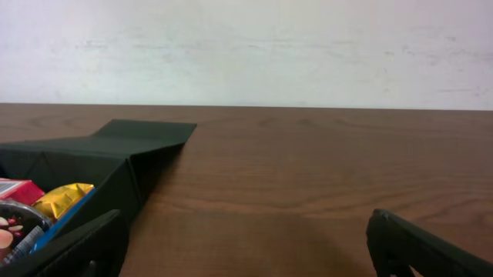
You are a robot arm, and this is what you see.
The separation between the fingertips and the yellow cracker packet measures 0.276 m.
